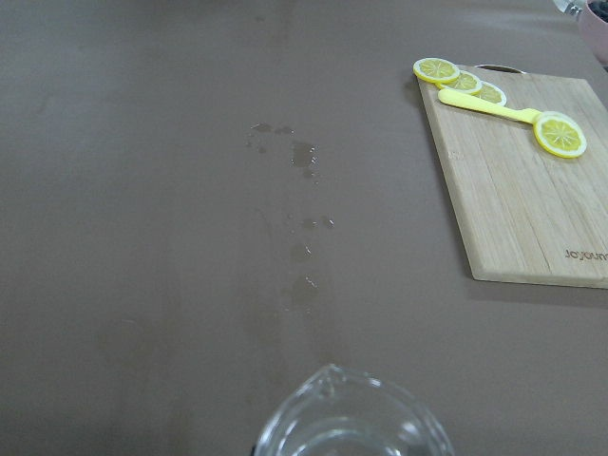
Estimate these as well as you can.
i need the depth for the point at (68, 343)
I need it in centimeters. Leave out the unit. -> 30.5
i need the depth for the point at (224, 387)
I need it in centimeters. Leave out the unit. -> 30.0
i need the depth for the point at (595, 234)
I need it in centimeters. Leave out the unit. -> 41.5
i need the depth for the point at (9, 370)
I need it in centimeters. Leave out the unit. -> 28.8
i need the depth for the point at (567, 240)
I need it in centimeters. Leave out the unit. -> 40.4
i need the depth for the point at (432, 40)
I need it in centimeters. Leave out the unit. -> 65.0
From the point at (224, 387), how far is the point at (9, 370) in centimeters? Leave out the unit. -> 14.1
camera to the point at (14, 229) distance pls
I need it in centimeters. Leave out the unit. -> 35.7
